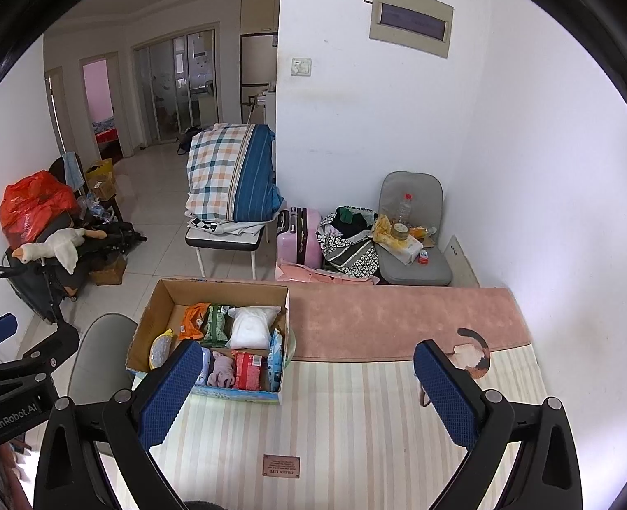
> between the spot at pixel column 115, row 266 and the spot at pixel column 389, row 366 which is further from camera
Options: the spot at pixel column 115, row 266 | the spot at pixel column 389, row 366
the spot at pixel column 115, row 266
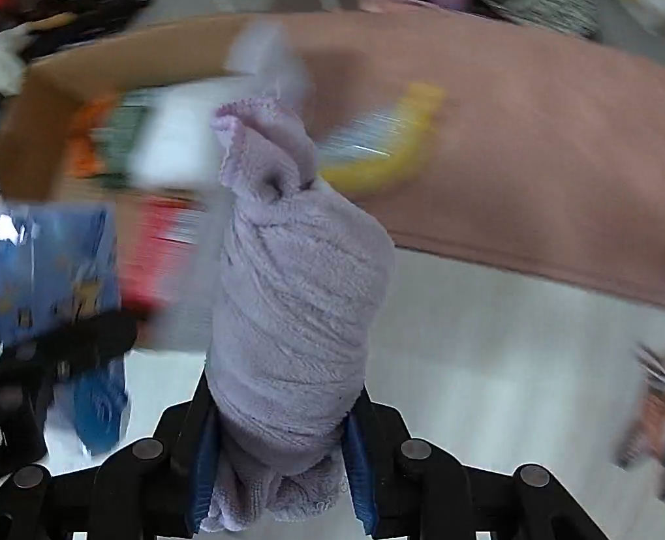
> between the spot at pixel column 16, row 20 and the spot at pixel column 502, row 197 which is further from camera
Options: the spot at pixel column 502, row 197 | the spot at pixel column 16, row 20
the spot at pixel column 16, row 20
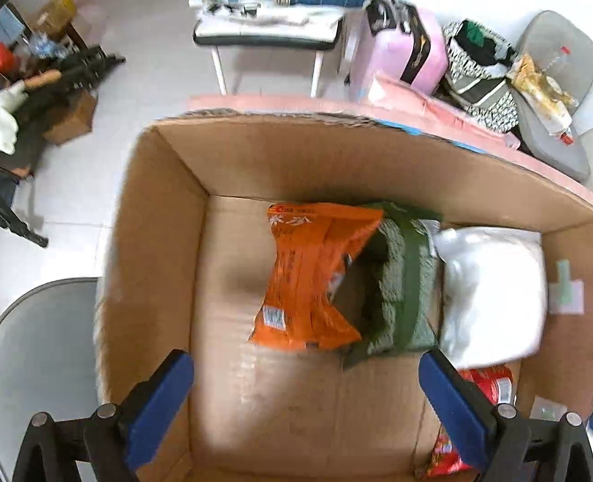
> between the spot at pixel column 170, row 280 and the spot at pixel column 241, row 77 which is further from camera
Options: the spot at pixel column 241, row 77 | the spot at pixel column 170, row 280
the spot at pixel column 241, row 77
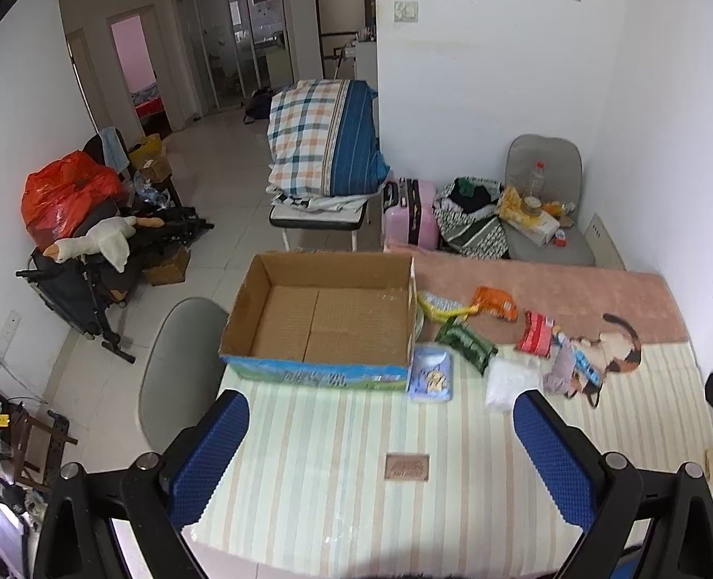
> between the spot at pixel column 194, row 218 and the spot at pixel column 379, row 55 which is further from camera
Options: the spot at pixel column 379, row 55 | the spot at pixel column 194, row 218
the spot at pixel column 194, row 218
